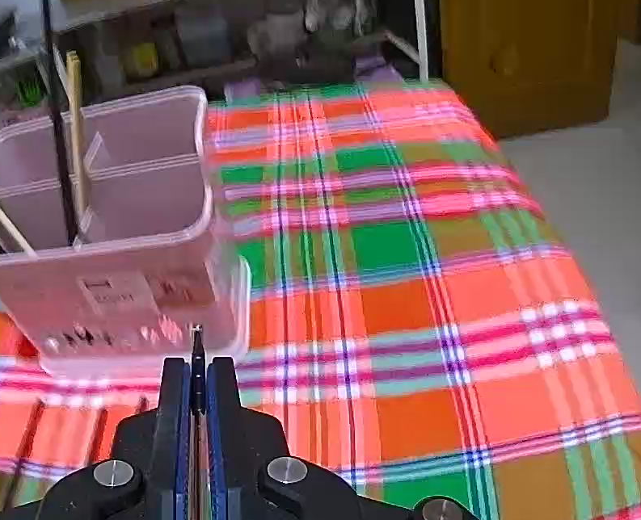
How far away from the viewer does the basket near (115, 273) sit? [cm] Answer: 24.0cm
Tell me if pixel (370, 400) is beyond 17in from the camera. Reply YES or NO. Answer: NO
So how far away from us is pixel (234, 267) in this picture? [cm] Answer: 32.2cm
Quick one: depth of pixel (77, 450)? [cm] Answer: 25.8cm
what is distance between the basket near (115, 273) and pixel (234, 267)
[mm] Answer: 95mm
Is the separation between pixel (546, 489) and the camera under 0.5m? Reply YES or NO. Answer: YES
